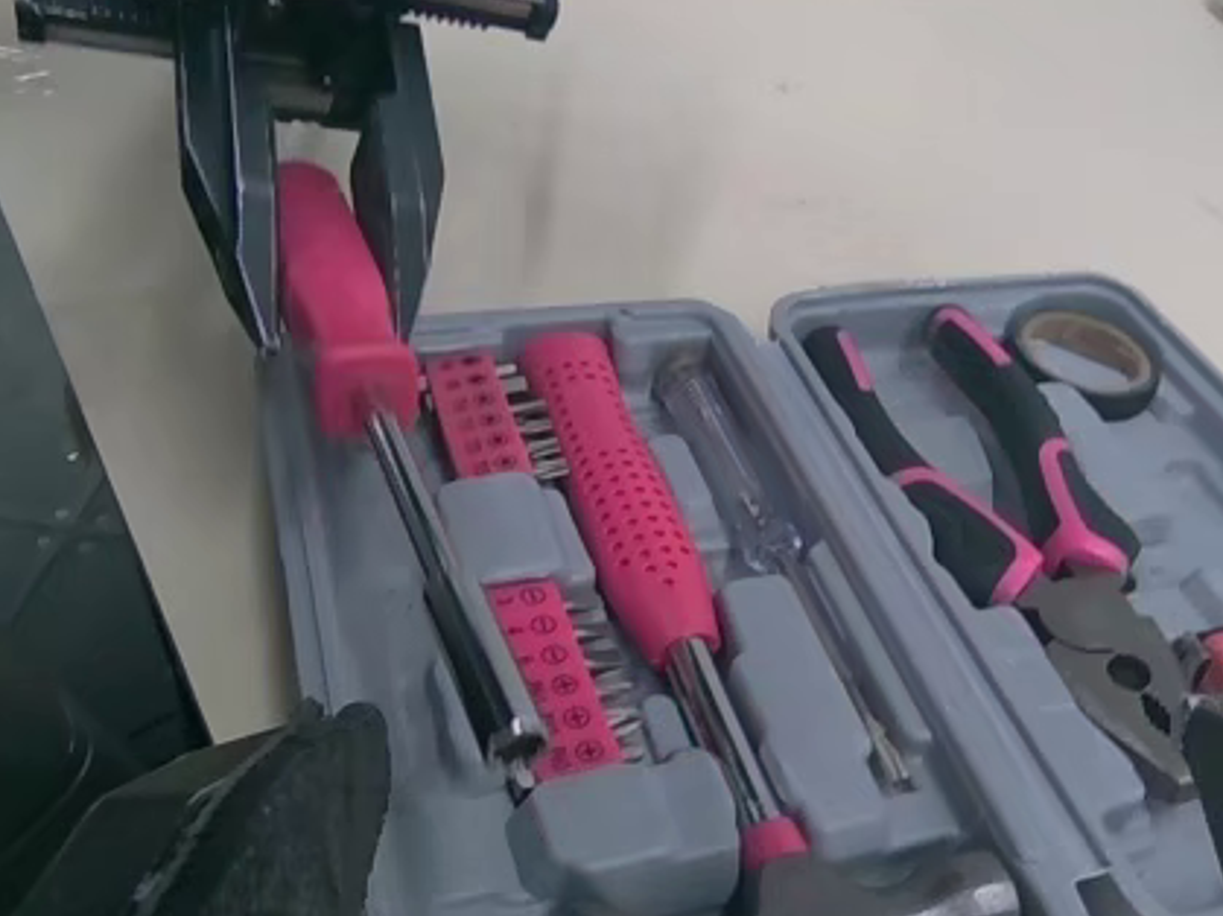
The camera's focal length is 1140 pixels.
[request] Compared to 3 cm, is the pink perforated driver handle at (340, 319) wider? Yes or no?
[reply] no
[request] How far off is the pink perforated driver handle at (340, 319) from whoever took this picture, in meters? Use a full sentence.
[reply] The pink perforated driver handle at (340, 319) has a depth from the camera of 0.214 m.
